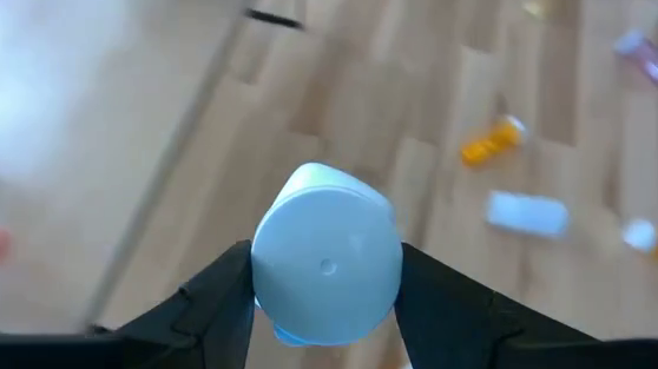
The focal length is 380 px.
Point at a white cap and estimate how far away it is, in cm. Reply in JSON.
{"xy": [639, 232], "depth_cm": 35.6}
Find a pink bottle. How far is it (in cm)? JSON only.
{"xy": [635, 46], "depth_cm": 44.8}
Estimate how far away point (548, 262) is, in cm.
36.0
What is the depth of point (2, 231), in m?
0.227
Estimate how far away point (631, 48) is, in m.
0.448
